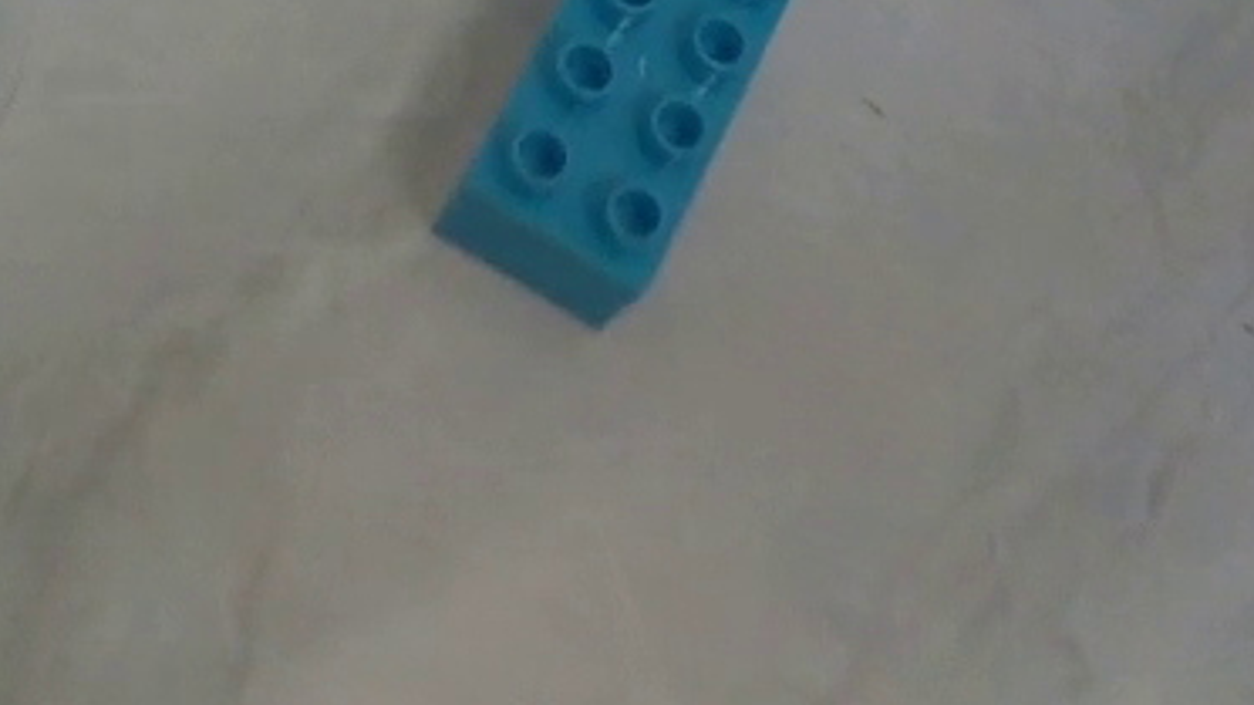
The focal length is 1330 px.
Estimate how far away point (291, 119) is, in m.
0.204
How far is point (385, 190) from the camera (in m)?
0.206
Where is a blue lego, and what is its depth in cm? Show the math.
Pixel: (618, 92)
Endpoints: (538, 47), (718, 147)
Size in pixels = √((718 − 538)² + (147 − 47)²) = 206 px
Real size ≈ 3.0 cm
Depth = focal length × real size ÷ size in pixels = 1330 × 3.0 ÷ 206 = 19.4 cm
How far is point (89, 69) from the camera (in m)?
0.197
